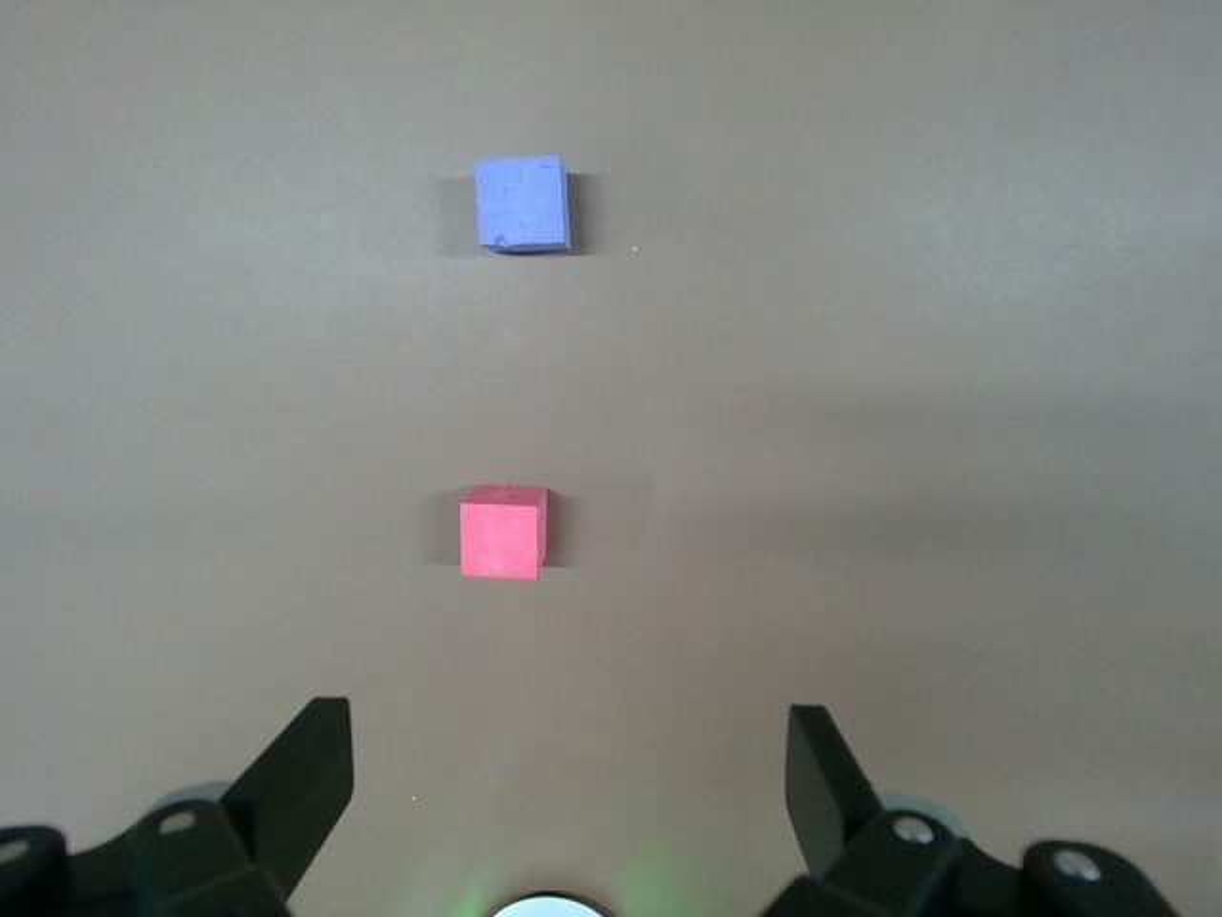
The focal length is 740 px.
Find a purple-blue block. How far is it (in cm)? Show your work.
Location: (520, 191)
Opposite edges: (520, 157), (525, 250)
Size in pixels = sqrt((525 - 520)^2 + (250 - 157)^2) = 93 px
True size ≈ 6.3 cm
Depth = focal length * true size / size in pixels = 740 * 6.3 / 93 = 50.1 cm
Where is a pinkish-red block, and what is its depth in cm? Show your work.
Location: (503, 524)
Opposite edges: (504, 486), (504, 577)
Size in pixels = 577 - 486 = 91 px
True size ≈ 7.4 cm
Depth = focal length * true size / size in pixels = 740 * 7.4 / 91 = 60.2 cm
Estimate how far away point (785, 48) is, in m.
0.55
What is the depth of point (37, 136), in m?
0.57
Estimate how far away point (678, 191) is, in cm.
57.3
